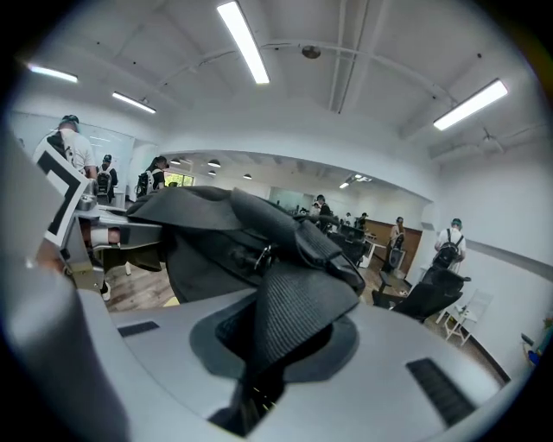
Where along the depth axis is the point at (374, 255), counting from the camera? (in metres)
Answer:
Its depth is about 4.65m.
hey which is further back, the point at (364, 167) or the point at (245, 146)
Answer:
The point at (245, 146) is the more distant one.
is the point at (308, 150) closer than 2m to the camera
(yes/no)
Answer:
no
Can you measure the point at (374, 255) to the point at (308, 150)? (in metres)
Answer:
Looks like 4.98m.
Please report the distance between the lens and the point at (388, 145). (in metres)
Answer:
The depth is 2.09m.
